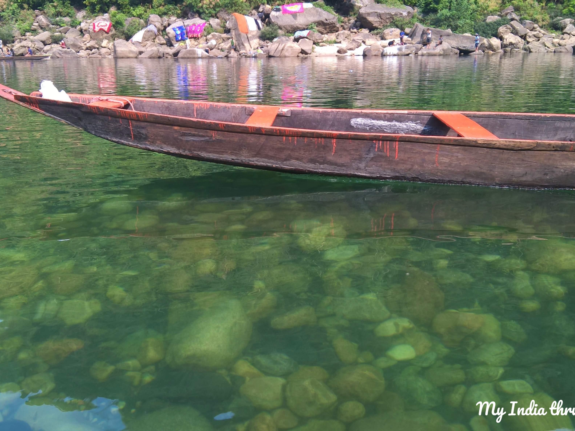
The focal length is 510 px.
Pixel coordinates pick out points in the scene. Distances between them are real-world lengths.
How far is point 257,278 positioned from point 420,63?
91.3 ft

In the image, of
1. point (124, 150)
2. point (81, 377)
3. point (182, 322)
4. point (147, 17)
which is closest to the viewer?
point (81, 377)

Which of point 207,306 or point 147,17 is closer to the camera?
point 207,306

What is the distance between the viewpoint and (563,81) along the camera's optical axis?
17748 millimetres

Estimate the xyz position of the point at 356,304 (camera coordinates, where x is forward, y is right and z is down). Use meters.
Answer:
(3.43, 0.46, 0.59)

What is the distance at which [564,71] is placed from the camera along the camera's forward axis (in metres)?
21.7

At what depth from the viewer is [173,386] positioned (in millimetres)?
2656

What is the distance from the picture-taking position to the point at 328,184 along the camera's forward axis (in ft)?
20.5

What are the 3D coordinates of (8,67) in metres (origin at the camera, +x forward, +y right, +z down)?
(29.73, -16.66, -8.86)

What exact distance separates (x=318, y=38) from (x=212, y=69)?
16.6m

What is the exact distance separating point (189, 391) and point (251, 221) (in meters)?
2.45

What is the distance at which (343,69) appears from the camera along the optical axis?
25.1m

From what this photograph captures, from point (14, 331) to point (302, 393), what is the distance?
1789 millimetres

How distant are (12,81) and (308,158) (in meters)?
18.7

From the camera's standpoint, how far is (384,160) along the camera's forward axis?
17.4 feet

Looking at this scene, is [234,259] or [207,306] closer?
[207,306]

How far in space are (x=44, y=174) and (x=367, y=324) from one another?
5.00 meters

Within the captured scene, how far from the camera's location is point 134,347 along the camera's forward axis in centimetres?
293

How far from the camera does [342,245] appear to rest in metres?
4.40

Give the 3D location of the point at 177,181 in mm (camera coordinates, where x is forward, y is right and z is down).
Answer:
(6305, -1366, -427)

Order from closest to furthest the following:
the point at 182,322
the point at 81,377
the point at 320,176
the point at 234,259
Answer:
the point at 81,377
the point at 182,322
the point at 234,259
the point at 320,176

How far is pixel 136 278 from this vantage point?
12.1ft
